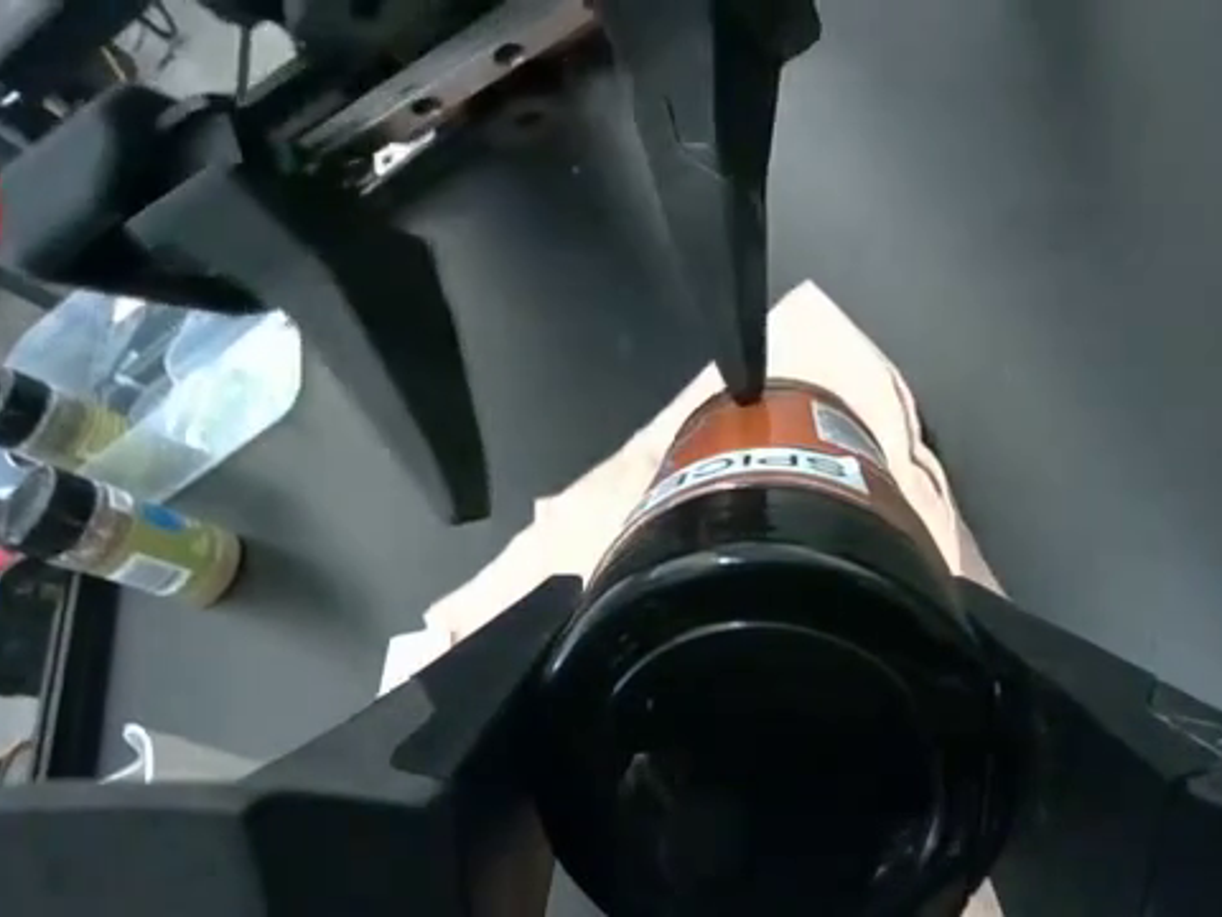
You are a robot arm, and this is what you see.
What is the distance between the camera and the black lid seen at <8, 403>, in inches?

18.1 inches

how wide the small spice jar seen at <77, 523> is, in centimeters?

4.3 centimeters

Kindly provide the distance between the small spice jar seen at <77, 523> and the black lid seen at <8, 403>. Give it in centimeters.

11.9 centimeters

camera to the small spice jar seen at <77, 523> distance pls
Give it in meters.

0.402 meters

